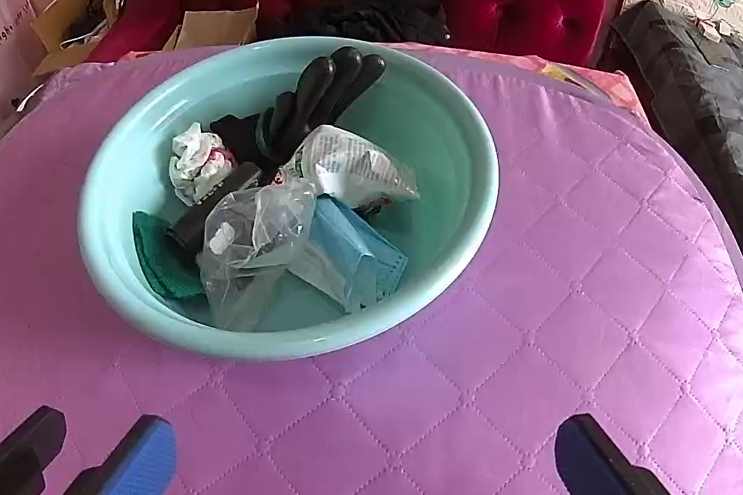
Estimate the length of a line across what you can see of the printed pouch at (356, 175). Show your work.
Actual size ≈ 7.5 cm
Edges: (305, 138), (393, 201)
Size in the image = sqrt((393 - 305)^2 + (201 - 138)^2) = 108 px
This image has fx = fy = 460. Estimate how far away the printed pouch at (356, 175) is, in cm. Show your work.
Distance = focal length * actual size / size in the image = 460 * 7.5 / 108 = 31.9 cm
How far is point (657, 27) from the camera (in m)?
0.93
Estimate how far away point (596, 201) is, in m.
0.36
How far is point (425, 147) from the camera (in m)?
0.33
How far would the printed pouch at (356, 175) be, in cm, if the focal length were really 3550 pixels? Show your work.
Distance = focal length * actual size / size in the image = 3550 * 7.5 / 108 = 246.5 cm
